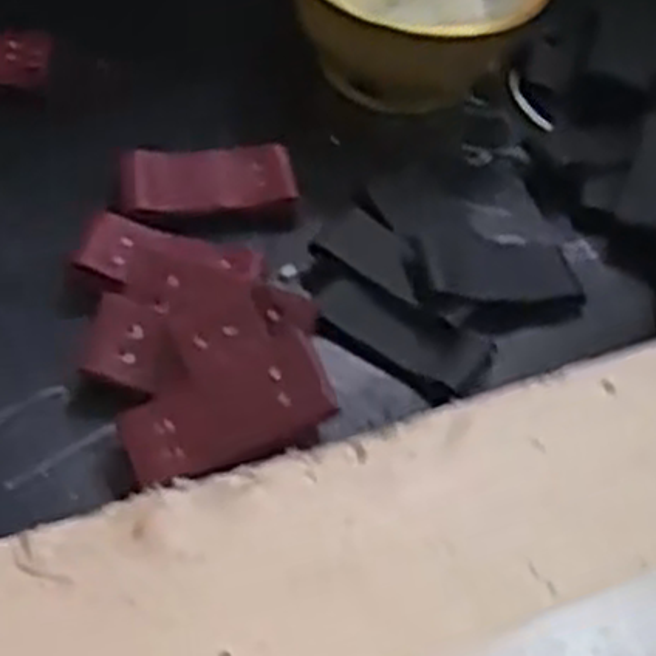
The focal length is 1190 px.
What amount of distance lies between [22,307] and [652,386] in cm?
20.5

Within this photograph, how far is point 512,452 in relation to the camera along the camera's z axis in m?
0.351

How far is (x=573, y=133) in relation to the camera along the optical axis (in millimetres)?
475

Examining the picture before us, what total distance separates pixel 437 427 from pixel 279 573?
0.227ft

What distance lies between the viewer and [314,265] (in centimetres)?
41.8

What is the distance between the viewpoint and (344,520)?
326mm

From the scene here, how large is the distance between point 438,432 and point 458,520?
0.098ft

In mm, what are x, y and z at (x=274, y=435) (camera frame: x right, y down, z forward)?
(-15, 31, 342)

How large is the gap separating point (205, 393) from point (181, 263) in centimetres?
6.1

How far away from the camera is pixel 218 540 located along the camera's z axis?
319 mm

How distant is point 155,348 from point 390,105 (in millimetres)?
164

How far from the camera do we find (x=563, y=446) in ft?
1.165

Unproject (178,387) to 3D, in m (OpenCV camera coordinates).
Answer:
(-0.046, 0.018, 0.360)

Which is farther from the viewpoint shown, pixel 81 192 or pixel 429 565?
pixel 81 192

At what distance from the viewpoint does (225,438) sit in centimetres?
34.4

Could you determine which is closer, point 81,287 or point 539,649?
point 539,649

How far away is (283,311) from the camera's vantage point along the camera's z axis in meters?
0.389

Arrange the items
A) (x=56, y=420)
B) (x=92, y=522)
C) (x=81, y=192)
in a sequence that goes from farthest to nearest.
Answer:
1. (x=81, y=192)
2. (x=56, y=420)
3. (x=92, y=522)

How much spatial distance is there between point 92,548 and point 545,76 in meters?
0.309

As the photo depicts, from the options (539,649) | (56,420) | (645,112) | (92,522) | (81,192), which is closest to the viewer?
(539,649)

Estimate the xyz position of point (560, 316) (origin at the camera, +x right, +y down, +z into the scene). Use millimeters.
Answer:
(81, -4, 420)

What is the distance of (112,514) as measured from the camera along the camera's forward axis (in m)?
0.316
